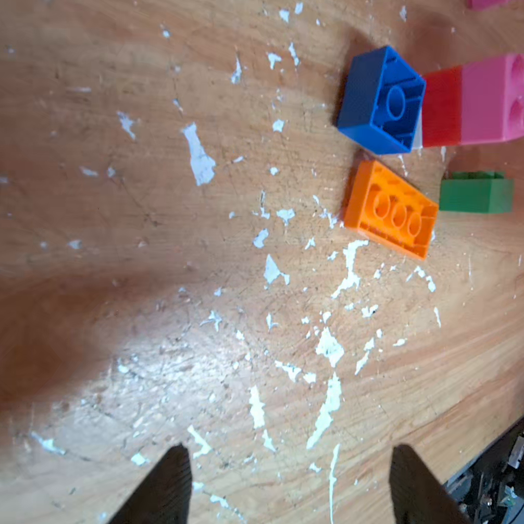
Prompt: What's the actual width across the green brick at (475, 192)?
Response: It measures about 23 mm.

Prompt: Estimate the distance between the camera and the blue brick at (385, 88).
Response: Around 152 mm.

